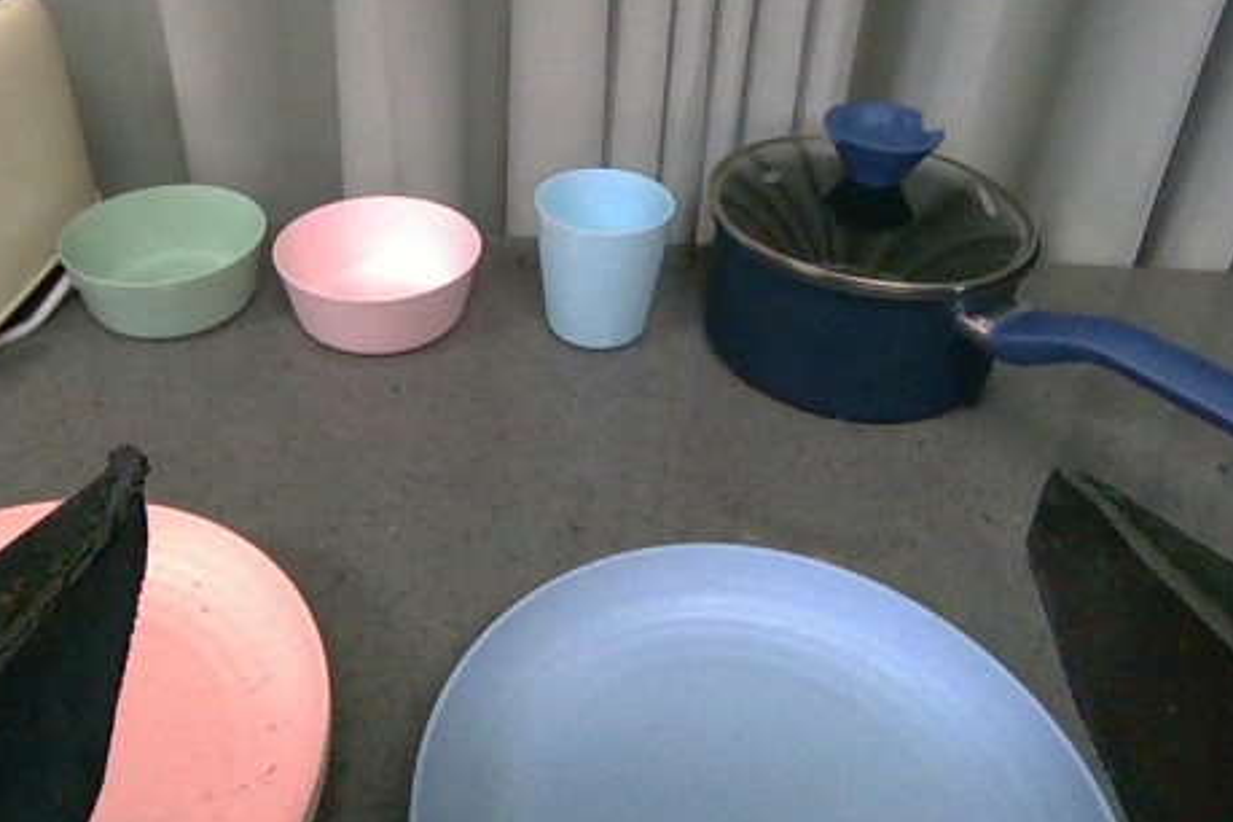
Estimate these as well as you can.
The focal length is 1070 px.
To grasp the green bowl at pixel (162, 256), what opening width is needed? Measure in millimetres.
Probably around 109mm.
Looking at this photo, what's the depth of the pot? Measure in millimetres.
It's roughly 506mm from the lens.
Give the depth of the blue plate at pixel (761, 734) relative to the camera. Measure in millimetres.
383mm.
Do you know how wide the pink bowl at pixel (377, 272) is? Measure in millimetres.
I'd estimate 112mm.
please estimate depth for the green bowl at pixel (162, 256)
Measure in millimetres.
Close to 659mm.
